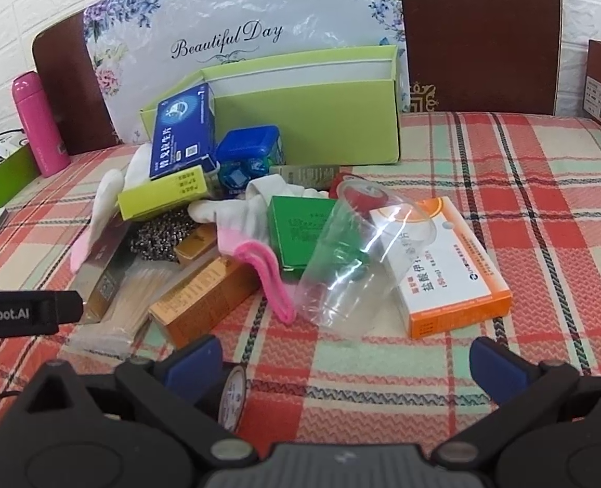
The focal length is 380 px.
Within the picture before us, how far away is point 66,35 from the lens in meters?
0.50

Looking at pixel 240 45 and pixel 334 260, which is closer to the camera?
pixel 334 260

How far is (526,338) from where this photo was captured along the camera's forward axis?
0.20 m

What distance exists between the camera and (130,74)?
0.53 metres

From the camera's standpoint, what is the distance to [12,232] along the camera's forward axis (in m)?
0.44

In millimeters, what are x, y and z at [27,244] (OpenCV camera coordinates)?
(-352, 0, 404)

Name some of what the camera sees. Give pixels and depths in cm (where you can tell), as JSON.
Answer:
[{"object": "orange-and-white box", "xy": [446, 272], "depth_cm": 23.0}, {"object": "clear cup", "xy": [359, 261]}, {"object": "dark green packet", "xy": [298, 227], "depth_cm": 26.0}]

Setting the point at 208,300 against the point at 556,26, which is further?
the point at 556,26

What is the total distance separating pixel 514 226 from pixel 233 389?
9.46 inches

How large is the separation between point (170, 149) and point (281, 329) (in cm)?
18.0

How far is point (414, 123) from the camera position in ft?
1.43

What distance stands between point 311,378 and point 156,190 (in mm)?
164

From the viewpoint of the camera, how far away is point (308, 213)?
0.886 feet

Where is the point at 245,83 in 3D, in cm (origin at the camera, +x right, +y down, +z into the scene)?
(-8.1, -22.2, 50.2)

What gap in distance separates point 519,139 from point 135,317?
0.41 meters

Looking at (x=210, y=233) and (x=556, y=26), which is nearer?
(x=210, y=233)

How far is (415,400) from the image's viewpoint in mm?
186

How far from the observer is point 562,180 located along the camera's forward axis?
0.31m
